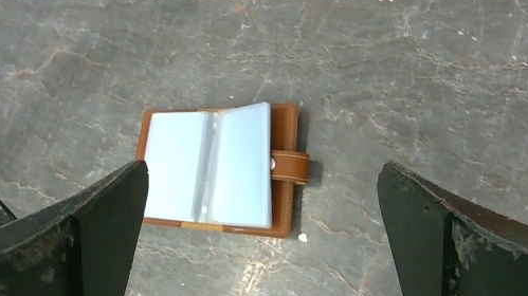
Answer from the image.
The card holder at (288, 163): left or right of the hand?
right
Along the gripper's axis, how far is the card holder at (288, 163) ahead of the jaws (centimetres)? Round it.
9
